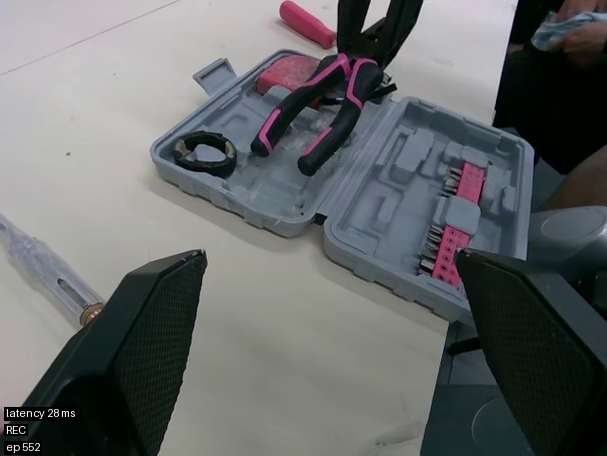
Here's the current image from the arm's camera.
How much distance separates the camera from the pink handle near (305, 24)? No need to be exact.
44 cm
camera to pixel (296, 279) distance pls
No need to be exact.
22 cm
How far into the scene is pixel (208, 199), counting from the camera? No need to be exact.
25 cm
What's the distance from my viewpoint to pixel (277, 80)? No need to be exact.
33 cm
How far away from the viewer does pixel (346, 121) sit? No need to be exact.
24 cm
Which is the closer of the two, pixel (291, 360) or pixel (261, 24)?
pixel (291, 360)
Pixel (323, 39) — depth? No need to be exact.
43 cm
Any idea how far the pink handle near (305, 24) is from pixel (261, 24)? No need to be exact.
6 cm
